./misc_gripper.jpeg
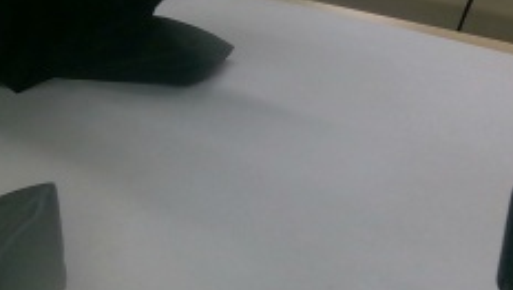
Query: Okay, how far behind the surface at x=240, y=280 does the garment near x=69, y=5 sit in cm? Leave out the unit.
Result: 11.4
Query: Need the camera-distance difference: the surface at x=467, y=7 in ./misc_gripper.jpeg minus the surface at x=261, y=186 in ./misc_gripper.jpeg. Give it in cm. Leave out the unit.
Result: 118.3
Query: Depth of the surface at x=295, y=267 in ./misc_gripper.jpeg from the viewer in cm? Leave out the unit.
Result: 19.2
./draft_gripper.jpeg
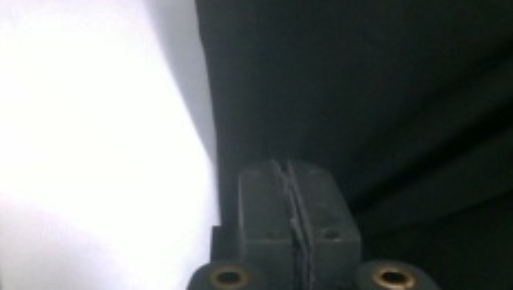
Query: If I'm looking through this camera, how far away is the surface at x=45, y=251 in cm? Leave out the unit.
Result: 12.7
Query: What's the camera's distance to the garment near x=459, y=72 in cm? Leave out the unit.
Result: 14.0
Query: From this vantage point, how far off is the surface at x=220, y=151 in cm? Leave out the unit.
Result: 12.5
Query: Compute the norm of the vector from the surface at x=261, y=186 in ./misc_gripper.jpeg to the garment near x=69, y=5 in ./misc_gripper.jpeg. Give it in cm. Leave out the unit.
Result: 17.2
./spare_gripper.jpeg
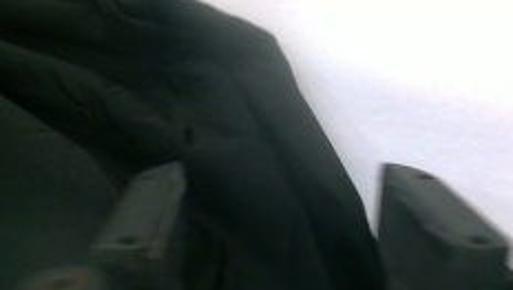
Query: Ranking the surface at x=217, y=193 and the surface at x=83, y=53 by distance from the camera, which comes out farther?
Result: surface at x=83, y=53
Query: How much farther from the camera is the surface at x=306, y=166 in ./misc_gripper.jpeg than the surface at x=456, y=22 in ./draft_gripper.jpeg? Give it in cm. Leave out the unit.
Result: 10.6
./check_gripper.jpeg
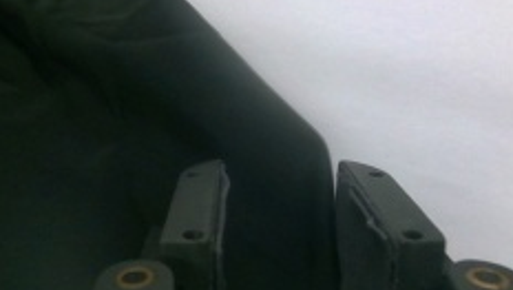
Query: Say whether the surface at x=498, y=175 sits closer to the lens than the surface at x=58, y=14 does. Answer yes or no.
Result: Yes.
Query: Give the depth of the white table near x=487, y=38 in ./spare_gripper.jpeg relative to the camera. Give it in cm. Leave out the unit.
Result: 18.1
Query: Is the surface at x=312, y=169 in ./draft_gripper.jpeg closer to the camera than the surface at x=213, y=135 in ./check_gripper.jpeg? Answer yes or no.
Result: Yes.
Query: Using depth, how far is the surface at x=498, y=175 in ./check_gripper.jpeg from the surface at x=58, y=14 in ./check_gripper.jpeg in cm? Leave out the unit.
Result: 15.6
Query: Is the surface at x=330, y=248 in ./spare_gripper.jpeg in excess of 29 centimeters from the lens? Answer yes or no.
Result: No.
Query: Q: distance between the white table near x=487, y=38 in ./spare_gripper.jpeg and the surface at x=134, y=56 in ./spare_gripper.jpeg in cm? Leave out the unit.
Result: 12.8
